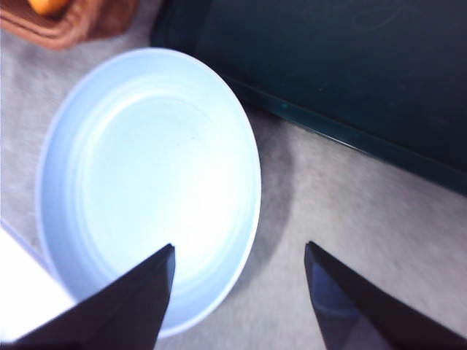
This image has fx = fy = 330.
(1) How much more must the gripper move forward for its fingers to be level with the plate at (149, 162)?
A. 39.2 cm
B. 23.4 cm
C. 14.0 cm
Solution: C
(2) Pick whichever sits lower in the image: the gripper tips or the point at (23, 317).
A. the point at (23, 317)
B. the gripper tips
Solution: A
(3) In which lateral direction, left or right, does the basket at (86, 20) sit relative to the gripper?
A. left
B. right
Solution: A
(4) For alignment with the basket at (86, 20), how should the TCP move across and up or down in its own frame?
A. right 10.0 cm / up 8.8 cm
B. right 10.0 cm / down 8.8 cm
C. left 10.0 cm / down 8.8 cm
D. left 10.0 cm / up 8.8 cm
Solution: D
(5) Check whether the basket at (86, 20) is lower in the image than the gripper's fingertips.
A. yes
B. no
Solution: B
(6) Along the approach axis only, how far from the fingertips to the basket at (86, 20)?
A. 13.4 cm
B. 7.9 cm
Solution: A
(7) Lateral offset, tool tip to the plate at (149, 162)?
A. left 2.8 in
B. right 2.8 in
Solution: A
